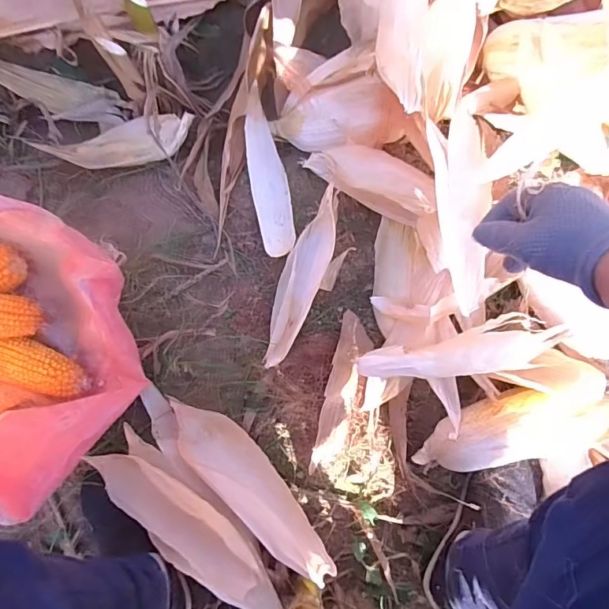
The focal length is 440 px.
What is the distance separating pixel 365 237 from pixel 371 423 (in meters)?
0.25

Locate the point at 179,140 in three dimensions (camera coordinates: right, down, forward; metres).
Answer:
(-0.180, -0.235, 0.636)

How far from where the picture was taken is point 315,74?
1.900 feet

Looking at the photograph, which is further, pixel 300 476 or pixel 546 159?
pixel 300 476

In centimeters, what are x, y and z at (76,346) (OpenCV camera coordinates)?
(-32.2, 6.0, 62.7)

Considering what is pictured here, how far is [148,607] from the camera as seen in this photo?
0.46 meters

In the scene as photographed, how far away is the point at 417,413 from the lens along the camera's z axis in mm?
608

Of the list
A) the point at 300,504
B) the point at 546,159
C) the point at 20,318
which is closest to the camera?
the point at 546,159

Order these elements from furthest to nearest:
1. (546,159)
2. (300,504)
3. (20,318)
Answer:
(300,504) > (20,318) > (546,159)

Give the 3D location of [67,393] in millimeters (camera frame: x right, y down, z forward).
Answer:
(-315, 118, 588)

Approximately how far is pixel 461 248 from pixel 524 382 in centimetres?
17.3

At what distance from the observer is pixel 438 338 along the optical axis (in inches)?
21.47

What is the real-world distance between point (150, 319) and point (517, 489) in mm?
535

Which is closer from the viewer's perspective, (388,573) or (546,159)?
(546,159)

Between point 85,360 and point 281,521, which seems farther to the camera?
point 85,360

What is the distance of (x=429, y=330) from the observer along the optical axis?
541 millimetres

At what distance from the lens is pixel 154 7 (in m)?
0.59

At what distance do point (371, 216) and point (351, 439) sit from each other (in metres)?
0.31

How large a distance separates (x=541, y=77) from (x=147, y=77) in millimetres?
495

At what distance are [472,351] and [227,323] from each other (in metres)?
0.32

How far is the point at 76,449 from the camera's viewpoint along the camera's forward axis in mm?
526

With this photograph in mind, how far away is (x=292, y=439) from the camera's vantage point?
603 millimetres

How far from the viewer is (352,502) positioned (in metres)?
0.62
